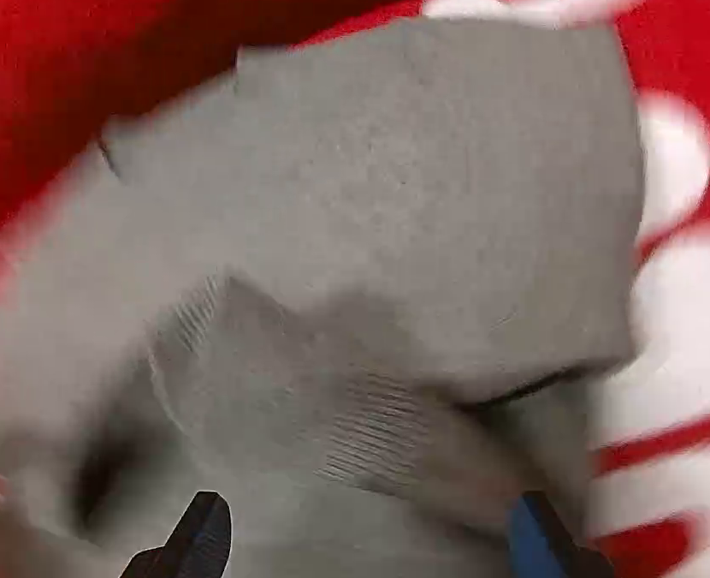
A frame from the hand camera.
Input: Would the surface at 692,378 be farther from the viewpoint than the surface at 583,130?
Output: No
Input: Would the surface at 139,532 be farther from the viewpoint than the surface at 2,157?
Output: No
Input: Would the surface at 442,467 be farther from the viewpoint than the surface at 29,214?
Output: No
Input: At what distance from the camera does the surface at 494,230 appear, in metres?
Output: Approx. 0.194 metres
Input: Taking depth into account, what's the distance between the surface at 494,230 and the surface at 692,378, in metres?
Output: Approx. 0.091 metres
